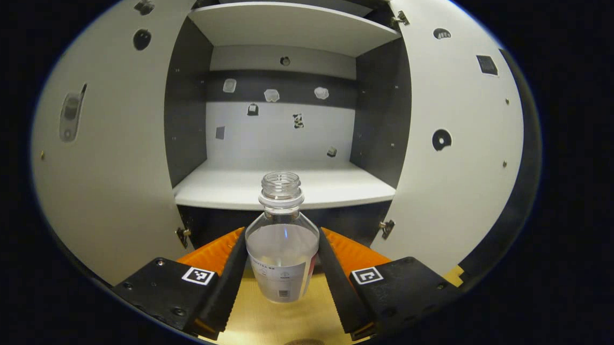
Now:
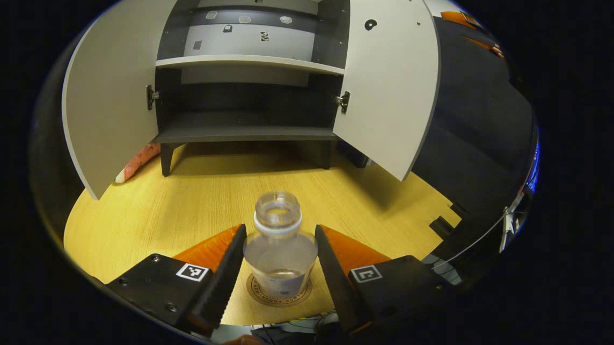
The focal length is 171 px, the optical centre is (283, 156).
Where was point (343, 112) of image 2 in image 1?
[383, 237]
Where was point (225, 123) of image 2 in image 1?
hidden
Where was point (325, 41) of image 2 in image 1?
[370, 128]
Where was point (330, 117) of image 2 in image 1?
[370, 233]
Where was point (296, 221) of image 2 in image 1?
moved
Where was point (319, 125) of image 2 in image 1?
[357, 239]
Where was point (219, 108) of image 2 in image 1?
hidden
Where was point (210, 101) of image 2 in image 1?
hidden
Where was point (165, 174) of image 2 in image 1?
hidden
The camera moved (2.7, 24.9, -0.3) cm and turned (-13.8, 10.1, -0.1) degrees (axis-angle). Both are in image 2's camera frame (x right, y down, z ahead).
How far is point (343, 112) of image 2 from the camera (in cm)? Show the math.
Match in image 1: (383, 237)
Lens distortion: too large to triangulate
Depth by eye ≈ 36.7 cm
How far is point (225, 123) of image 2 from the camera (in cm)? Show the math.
Match in image 1: hidden, so can't triangulate
Depth by eye ≈ 40.1 cm
